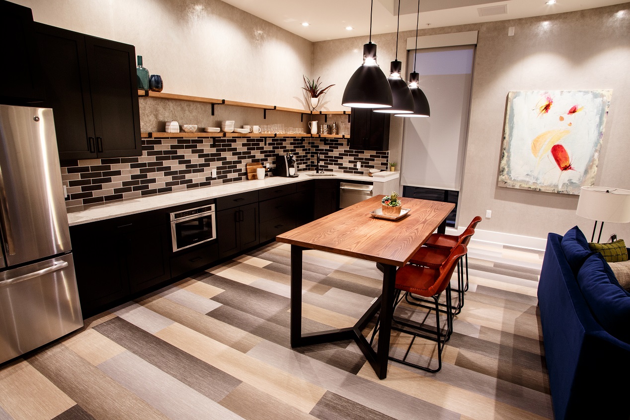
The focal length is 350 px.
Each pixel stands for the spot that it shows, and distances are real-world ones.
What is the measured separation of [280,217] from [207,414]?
10.8 feet

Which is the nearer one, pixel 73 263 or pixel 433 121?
pixel 73 263

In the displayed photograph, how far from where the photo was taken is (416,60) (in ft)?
18.2

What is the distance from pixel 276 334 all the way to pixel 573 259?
7.47 ft

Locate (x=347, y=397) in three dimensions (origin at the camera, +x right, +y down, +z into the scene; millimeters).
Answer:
(204, 1177, 2184)

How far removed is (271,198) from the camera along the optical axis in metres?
4.84

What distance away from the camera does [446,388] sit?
227 centimetres

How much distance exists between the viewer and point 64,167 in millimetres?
3094

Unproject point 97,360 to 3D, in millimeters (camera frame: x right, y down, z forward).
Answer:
(-1549, 1070, 2471)

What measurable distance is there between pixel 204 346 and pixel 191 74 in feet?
10.1

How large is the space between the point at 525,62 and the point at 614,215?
267cm

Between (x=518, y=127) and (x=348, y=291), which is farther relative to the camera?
(x=518, y=127)

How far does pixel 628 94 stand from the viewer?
14.1ft

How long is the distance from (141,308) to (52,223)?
109 centimetres

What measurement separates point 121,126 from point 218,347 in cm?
218

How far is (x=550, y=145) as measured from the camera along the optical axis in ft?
15.6

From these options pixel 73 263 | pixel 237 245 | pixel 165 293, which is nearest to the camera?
pixel 73 263

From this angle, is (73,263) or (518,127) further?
(518,127)

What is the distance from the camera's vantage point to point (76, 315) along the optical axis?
2770mm

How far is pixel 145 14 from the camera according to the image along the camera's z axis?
11.6 feet

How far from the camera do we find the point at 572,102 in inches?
179

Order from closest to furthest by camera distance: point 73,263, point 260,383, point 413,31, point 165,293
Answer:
point 260,383 → point 73,263 → point 165,293 → point 413,31

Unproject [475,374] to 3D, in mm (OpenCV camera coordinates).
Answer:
(1114, 1140, 2416)
